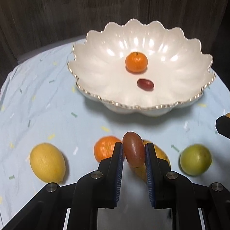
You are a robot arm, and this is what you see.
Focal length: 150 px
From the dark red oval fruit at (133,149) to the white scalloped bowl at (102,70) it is 243 mm.
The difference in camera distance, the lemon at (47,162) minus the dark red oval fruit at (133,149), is 66 mm.
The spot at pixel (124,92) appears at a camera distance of 282 mm.
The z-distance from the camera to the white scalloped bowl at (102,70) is 318 mm.
